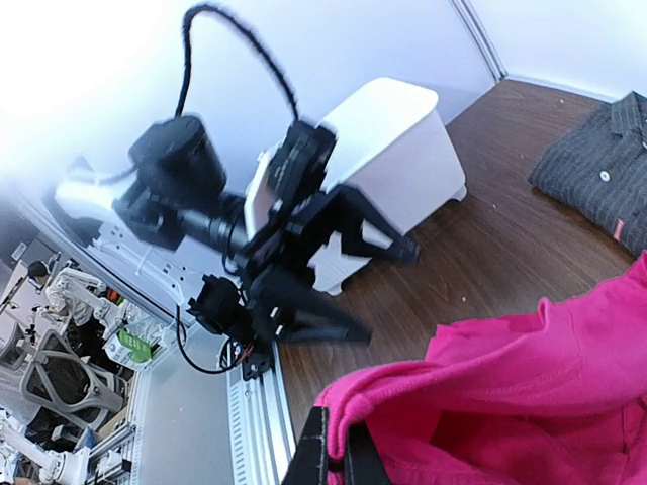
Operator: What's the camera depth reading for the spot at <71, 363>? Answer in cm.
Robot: Around 163.0 centimeters.
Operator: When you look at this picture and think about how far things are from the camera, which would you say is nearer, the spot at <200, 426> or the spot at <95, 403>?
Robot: The spot at <200, 426>.
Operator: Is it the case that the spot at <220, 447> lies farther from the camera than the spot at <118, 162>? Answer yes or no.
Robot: No.
